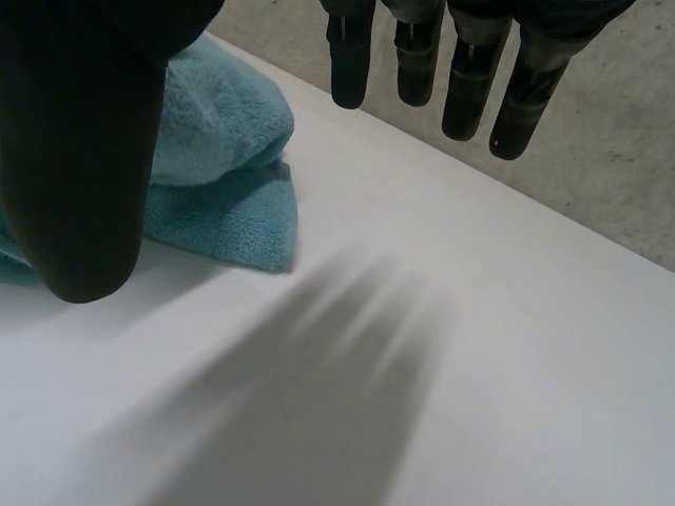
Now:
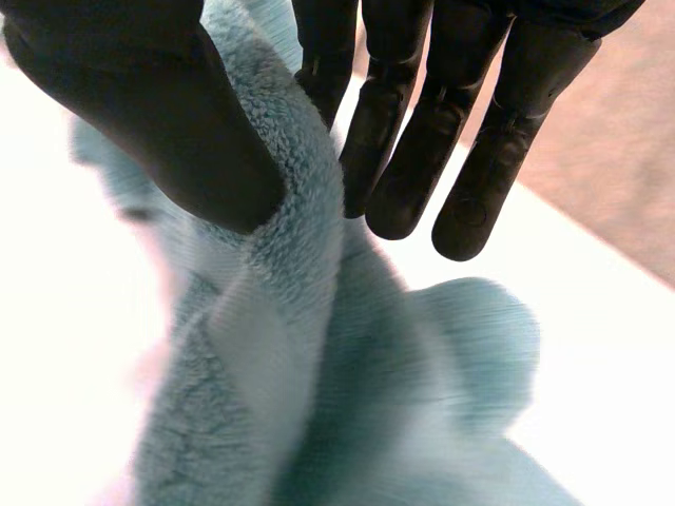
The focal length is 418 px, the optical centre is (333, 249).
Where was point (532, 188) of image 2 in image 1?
[310, 79]
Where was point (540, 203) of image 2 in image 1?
[315, 90]
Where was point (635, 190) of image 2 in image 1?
[381, 64]
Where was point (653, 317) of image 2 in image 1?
[397, 158]
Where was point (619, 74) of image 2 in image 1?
out of view
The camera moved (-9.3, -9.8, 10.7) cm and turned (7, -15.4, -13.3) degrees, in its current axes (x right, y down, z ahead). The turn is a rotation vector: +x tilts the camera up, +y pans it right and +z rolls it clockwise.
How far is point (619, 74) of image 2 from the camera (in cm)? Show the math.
Same point in image 1: out of view, so can't triangulate
Depth ~ 56.8 cm
